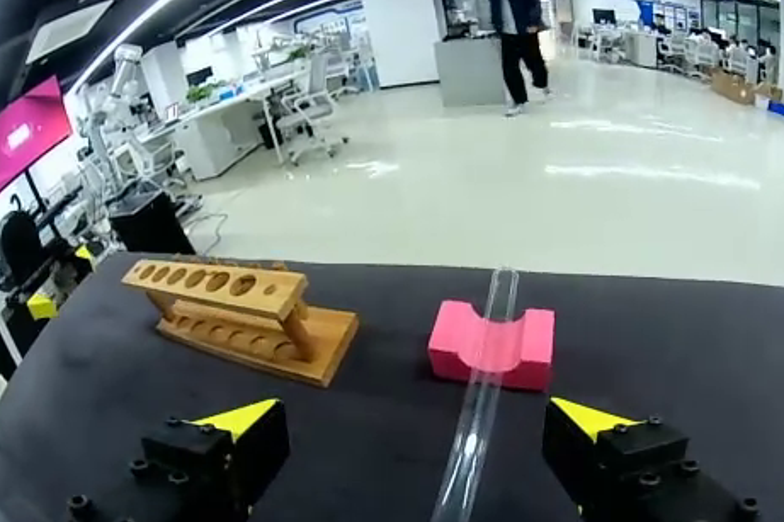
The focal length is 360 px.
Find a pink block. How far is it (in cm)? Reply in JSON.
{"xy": [517, 346], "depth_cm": 22.3}
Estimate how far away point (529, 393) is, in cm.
22.8
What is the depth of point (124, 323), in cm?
35.5
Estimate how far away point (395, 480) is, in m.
0.20
